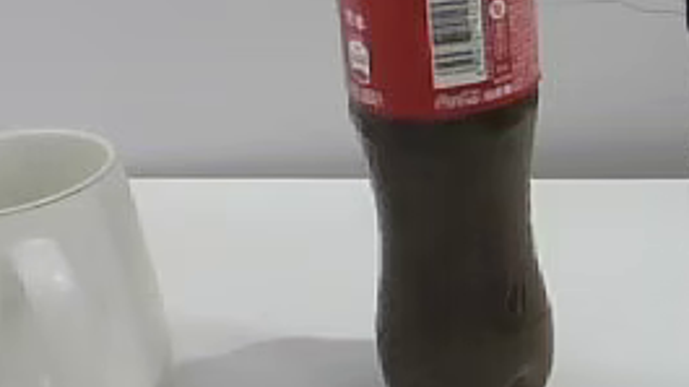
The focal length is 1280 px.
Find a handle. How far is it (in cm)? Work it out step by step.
Pixel: (63, 310)
Endpoints: (34, 331), (100, 317)
Apparent size = √((100 − 34)² + (331 − 317)²) = 67 px
True size ≈ 2.2 cm
Distance = focal length × true size ÷ apparent size = 1280 × 2.2 ÷ 67 = 42.0 cm
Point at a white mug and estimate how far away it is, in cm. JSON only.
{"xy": [16, 266], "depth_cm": 40.2}
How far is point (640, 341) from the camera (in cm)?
47.9
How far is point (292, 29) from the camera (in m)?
0.637
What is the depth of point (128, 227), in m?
0.448
